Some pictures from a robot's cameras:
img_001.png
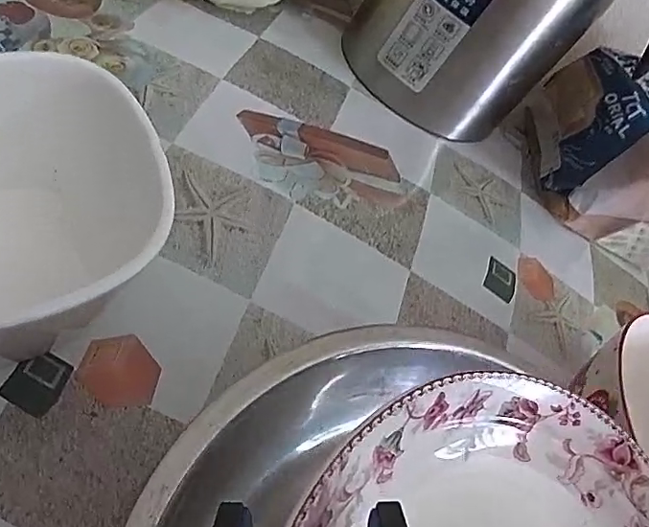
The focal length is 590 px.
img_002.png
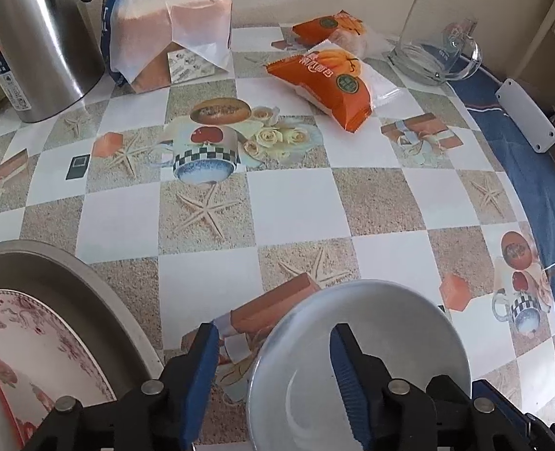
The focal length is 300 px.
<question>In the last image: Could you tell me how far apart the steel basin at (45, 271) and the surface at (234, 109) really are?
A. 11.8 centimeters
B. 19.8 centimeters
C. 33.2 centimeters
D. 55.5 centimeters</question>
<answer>B.</answer>
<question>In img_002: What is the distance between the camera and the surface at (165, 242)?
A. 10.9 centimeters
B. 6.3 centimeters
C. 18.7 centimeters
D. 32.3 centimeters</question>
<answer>C.</answer>
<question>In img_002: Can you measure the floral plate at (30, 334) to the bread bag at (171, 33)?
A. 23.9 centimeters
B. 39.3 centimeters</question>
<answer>A.</answer>
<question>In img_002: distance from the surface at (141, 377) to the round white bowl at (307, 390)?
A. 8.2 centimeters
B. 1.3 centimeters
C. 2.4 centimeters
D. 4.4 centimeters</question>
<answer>A.</answer>
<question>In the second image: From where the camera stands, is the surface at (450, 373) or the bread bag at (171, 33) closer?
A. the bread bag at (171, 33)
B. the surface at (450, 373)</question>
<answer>B.</answer>
